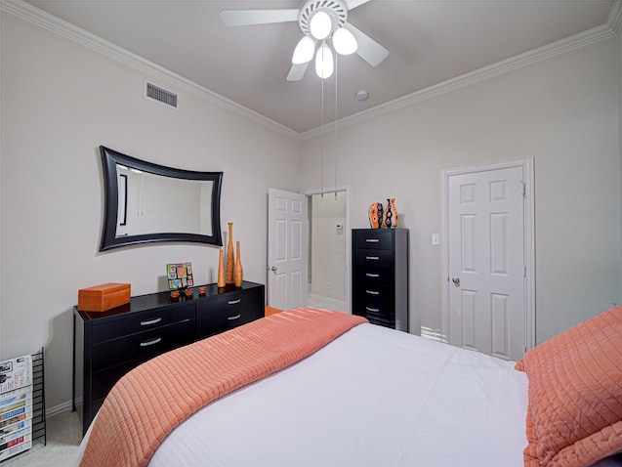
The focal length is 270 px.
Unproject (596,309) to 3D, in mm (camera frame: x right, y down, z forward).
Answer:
(2253, 597, 2102)

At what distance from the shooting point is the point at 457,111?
2771 mm

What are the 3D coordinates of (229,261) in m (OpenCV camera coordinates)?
(-0.89, 0.30, 2.93)

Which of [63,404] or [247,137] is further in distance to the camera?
[247,137]

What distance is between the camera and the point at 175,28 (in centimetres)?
207

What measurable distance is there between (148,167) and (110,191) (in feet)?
1.34

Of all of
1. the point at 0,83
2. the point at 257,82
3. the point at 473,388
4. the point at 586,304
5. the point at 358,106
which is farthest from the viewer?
the point at 358,106

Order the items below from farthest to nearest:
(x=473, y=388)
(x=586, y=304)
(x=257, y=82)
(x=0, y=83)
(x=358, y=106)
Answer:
(x=358, y=106) → (x=257, y=82) → (x=586, y=304) → (x=0, y=83) → (x=473, y=388)

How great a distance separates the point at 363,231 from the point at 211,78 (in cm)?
224

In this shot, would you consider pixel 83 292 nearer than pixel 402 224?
Yes

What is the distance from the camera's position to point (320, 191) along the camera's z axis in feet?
12.7

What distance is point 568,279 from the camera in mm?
2198

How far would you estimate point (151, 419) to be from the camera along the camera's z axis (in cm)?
85

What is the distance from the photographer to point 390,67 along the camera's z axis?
8.29 ft

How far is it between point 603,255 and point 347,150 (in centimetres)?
269

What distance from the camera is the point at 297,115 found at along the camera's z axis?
138 inches

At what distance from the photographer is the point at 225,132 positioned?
3.15 m

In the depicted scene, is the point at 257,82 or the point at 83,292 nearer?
the point at 83,292

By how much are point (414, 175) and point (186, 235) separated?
2.58 m

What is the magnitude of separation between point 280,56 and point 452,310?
295 cm

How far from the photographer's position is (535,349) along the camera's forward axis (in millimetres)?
1065

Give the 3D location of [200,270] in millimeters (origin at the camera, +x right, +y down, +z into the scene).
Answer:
(-1200, 397, 2899)

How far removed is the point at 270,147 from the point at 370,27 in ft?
6.49
